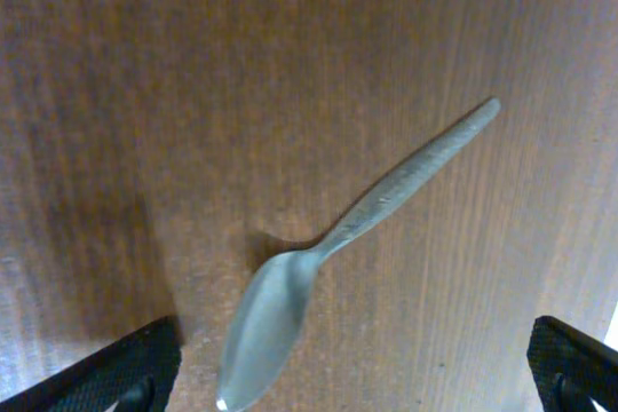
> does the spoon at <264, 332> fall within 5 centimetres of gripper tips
yep
